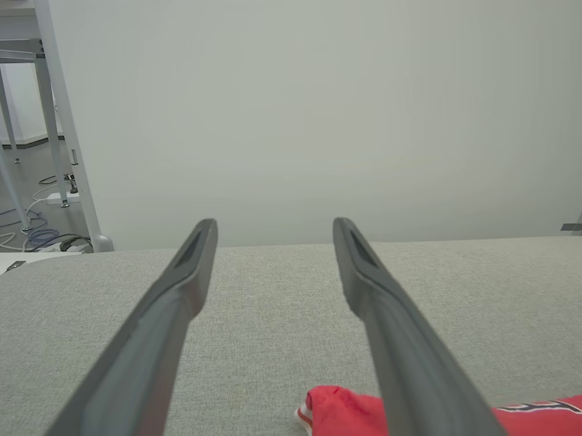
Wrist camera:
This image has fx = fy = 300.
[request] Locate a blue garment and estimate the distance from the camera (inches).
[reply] not in view
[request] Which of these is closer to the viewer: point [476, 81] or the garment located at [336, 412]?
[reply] garment located at [336, 412]
